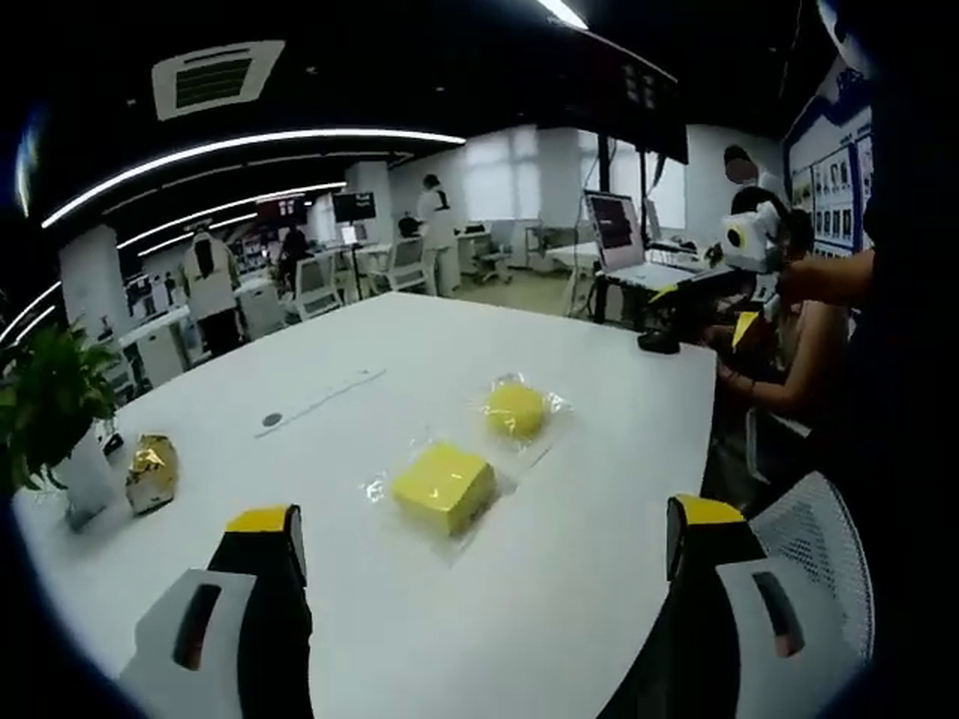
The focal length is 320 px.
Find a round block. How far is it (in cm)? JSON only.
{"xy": [514, 408], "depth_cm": 40.3}
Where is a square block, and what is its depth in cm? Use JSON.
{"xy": [442, 489], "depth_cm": 28.4}
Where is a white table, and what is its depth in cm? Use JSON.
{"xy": [600, 525], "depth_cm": 27.2}
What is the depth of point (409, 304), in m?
1.048
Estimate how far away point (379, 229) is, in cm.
600.1
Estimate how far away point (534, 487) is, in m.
0.330
